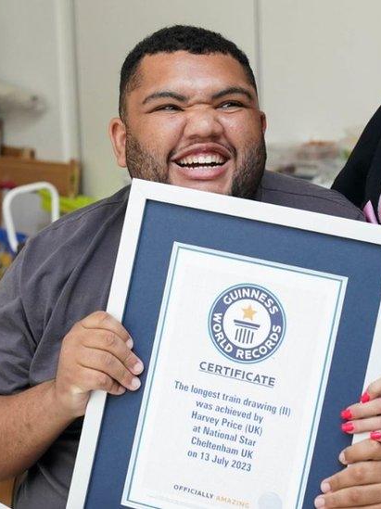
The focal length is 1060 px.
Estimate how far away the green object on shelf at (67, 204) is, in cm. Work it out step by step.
Edge pixels: (38, 194), (95, 201)
Real span ≈ 30.2 cm
Span in the image = sqrt((95 - 38)^2 + (201 - 194)^2) = 57 px
Depth = focal length * real span / span in the image = 1060 * 30.2 / 57 = 561.6 cm
